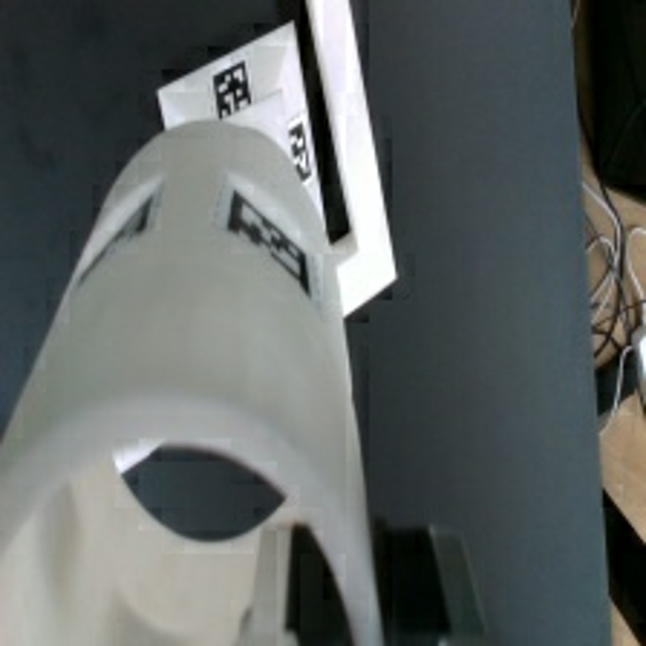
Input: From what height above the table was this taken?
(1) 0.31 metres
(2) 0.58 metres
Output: 1
